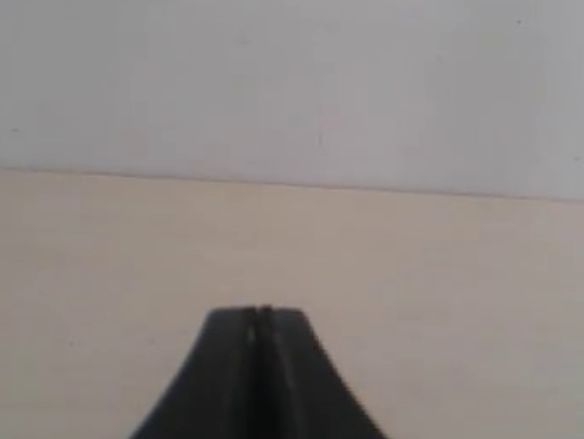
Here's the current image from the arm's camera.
Query: Depth order question: does pixel (300, 393) come after pixel (269, 231) going away from the camera? (Y/N)
Result: N.
Query: Which of these is closer to the viewer: pixel (488, 16) or pixel (192, 388)?
Result: Pixel (192, 388).
Query: How far does the camera sit from pixel (147, 176) (mm)?
Result: 713 mm.
